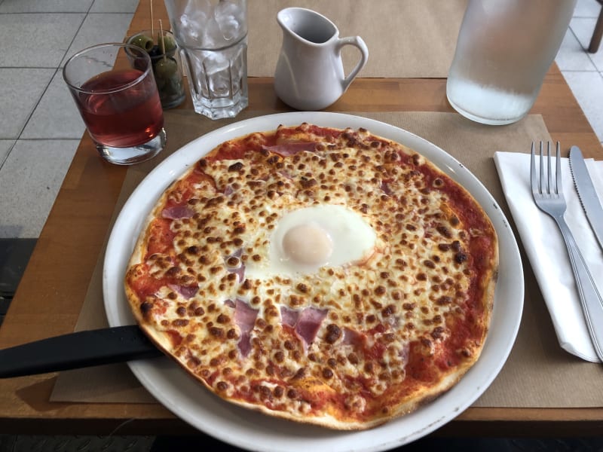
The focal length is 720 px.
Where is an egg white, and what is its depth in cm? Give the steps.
Pixel: (332, 225)
Edges: (247, 263), (369, 225)
Size in the image = sqrt((369 - 247)**2 + (263 - 225)**2) = 128 px
Actual size ~ 9.9 cm
Depth = focal length * actual size / size in the image = 720 * 9.9 / 128 = 55.7 cm
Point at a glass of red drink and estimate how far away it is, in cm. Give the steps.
Pixel: (118, 102)
Edges: (94, 46), (142, 160)
Size in the image = sqrt((142 - 94)**2 + (160 - 46)**2) = 124 px
Actual size ~ 10.7 cm
Depth = focal length * actual size / size in the image = 720 * 10.7 / 124 = 62.1 cm
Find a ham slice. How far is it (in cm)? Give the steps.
Pixel: (244, 325)
Edges: (243, 300), (246, 356)
Size in the image = sqrt((246 - 243)**2 + (356 - 300)**2) = 56 px
Actual size ~ 4.0 cm
Depth = focal length * actual size / size in the image = 720 * 4.0 / 56 = 51.4 cm
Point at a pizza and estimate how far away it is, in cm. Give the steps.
Pixel: (317, 276)
Edges: (133, 255), (492, 294)
Size in the image = sqrt((492 - 133)**2 + (294 - 255)**2) = 361 px
Actual size ~ 26.8 cm
Depth = focal length * actual size / size in the image = 720 * 26.8 / 361 = 53.5 cm
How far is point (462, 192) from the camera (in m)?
0.58
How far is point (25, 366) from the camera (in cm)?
46.2
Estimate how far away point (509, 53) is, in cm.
62.3
